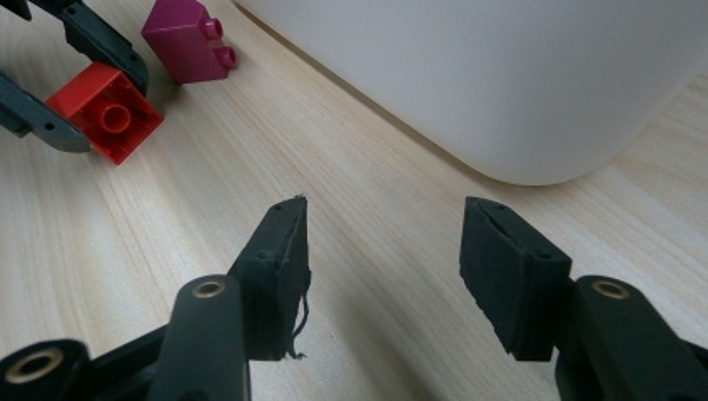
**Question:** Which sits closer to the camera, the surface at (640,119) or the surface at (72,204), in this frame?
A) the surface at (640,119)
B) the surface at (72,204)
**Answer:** A) the surface at (640,119)

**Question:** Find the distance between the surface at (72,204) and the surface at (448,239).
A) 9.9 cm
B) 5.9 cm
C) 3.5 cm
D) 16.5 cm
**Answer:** D) 16.5 cm

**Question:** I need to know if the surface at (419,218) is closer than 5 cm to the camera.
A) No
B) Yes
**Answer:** A) No

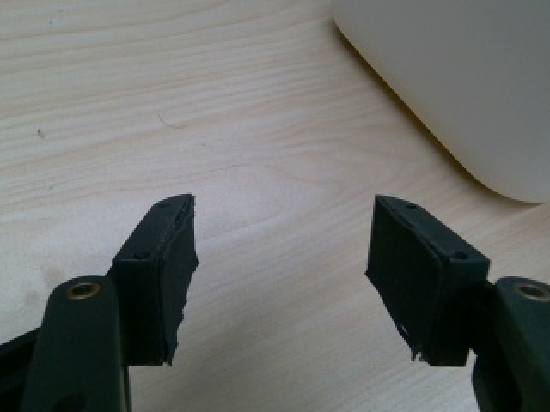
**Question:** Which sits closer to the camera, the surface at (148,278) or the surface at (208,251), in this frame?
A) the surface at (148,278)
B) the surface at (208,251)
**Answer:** A) the surface at (148,278)

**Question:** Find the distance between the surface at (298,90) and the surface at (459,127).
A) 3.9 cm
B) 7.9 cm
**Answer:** B) 7.9 cm

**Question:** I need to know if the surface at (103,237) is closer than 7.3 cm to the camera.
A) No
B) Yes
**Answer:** A) No

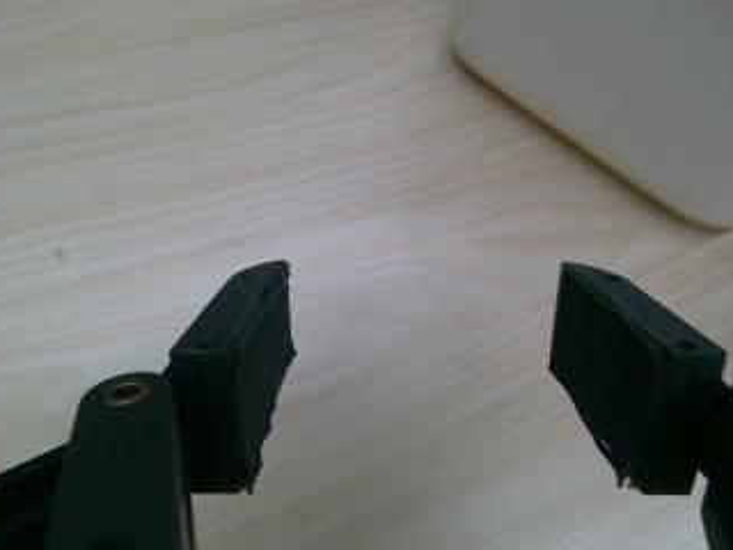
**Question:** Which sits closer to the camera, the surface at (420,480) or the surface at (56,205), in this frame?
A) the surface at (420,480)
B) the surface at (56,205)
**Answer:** A) the surface at (420,480)

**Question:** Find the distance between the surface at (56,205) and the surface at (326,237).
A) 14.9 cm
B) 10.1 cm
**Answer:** B) 10.1 cm

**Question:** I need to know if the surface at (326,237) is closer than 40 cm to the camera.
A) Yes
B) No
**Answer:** A) Yes

